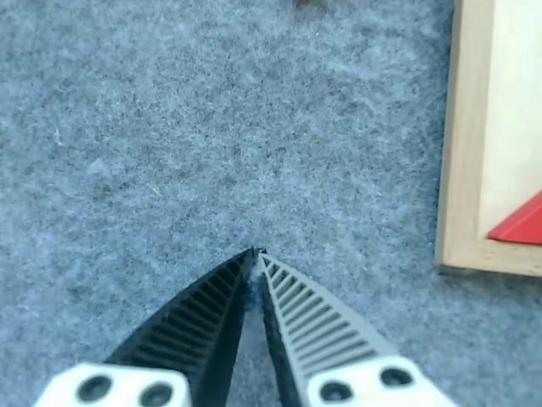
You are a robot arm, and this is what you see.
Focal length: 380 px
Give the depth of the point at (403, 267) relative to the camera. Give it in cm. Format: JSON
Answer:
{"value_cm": 12.6}
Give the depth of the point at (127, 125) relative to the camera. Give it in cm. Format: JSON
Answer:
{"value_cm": 13.7}
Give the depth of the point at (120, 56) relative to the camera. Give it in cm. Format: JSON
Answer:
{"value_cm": 13.8}
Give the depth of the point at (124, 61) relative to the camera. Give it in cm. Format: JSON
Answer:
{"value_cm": 13.8}
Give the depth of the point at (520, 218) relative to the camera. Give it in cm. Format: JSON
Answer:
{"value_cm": 11.5}
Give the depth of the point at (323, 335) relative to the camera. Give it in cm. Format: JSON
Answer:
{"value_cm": 8.8}
